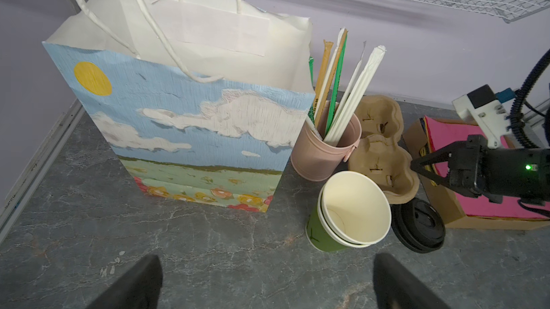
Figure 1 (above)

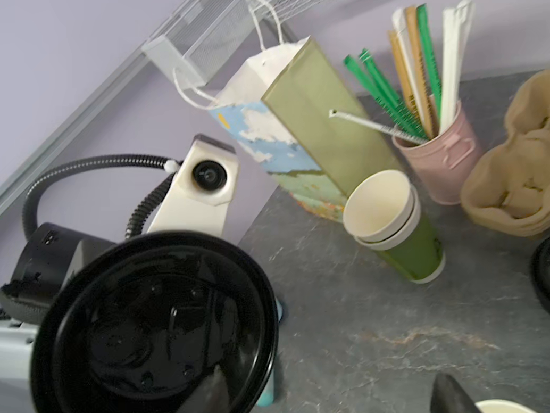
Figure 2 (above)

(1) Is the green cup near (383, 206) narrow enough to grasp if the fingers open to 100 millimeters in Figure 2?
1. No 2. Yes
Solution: 2
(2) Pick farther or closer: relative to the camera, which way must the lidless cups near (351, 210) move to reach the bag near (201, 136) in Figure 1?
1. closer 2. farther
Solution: 1
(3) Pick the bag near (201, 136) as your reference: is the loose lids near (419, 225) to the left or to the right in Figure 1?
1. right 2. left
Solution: 1
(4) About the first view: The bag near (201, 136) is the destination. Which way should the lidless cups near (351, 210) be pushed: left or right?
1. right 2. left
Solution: 2
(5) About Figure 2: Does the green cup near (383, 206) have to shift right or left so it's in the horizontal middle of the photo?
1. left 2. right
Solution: 1
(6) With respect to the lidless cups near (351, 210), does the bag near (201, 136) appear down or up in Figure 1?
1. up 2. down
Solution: 1
